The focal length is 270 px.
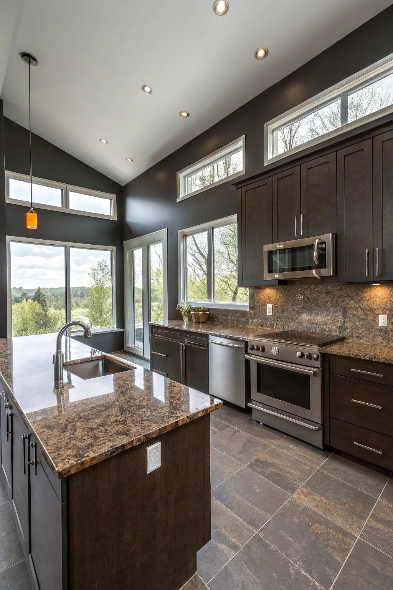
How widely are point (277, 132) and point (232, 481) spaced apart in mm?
3685

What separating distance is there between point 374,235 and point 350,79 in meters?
1.65

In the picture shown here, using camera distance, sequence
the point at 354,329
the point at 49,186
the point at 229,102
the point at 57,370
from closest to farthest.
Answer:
the point at 57,370, the point at 354,329, the point at 229,102, the point at 49,186

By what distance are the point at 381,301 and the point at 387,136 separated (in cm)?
135

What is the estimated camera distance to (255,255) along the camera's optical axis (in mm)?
3174

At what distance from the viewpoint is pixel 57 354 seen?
1.53 meters

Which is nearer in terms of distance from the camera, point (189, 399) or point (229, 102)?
point (189, 399)

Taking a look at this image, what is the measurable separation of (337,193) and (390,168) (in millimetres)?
412

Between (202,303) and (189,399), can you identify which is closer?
(189,399)

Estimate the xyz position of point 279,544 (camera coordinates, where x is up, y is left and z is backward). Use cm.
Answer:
(-140, -46, -153)

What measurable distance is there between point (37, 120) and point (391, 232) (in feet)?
18.2

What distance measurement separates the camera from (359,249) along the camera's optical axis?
2.33 meters

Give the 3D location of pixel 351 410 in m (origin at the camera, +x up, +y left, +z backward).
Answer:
(-0.92, -1.23, -2.18)

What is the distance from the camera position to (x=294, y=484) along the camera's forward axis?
2000mm

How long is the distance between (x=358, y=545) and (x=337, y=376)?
1.06m

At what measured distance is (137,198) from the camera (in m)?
5.73

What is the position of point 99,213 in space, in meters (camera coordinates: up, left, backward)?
(1.76, 2.10, -5.93)

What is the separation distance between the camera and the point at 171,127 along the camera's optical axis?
4195mm

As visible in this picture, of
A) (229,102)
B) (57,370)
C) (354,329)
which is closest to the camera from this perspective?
(57,370)

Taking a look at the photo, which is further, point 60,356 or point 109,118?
point 109,118

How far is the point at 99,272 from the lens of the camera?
600 centimetres

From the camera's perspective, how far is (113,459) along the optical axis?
37.5 inches

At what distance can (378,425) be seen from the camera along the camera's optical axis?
80.4 inches
